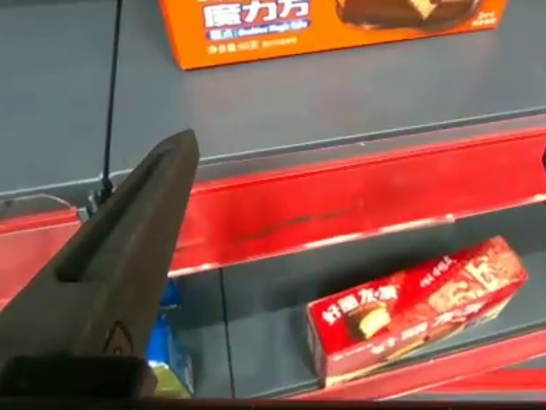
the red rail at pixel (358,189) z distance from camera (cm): 21
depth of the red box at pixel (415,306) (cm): 47
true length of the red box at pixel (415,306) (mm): 238
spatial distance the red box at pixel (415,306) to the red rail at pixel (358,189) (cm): 31
